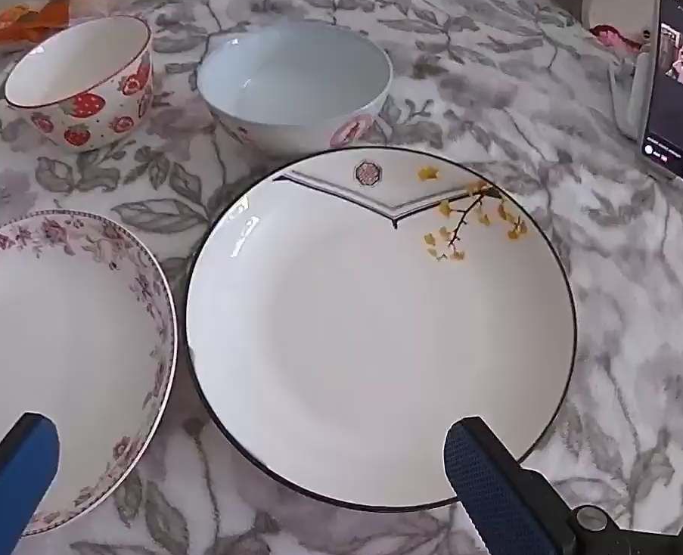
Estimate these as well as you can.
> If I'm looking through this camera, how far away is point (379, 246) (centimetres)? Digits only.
24.8
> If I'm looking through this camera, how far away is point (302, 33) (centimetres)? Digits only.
28.1
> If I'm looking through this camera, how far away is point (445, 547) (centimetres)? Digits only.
17.4
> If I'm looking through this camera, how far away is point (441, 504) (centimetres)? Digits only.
16.0
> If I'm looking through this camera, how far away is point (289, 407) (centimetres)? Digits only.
20.2
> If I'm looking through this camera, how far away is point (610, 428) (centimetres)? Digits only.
20.3
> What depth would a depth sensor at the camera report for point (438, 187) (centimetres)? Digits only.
25.2
